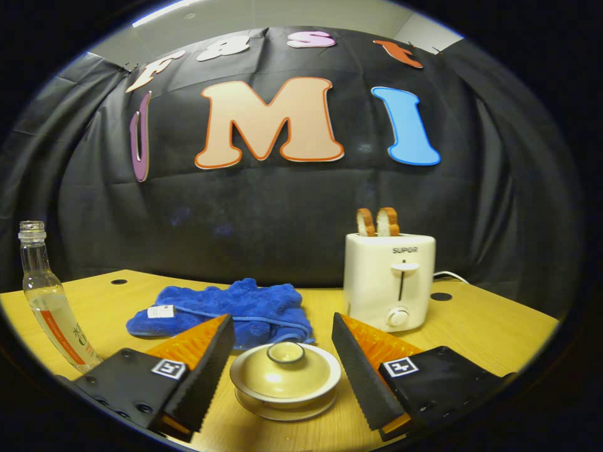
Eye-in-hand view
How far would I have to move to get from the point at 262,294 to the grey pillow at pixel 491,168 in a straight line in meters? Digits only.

grey pillow not visible

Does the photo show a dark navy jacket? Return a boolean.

false

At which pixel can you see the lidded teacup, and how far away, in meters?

286,380, 0.105 meters

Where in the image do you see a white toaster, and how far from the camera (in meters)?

389,279, 0.248 meters

